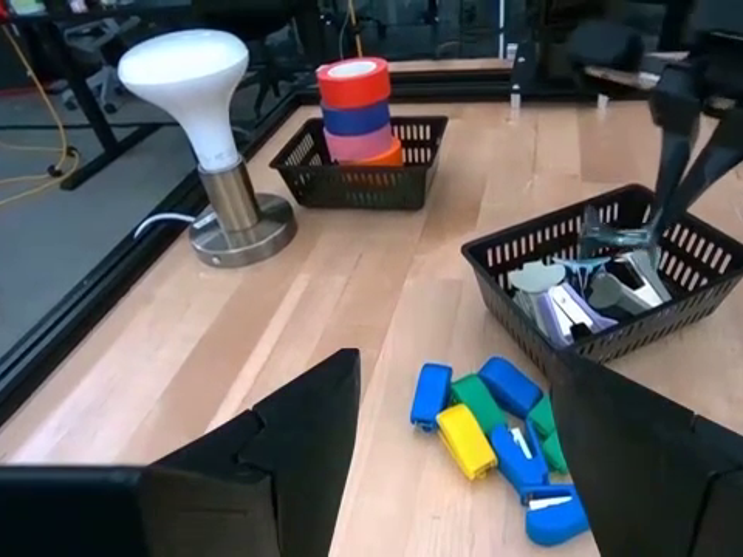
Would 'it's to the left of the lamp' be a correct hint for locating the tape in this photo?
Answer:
no
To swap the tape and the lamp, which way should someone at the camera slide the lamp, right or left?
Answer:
right
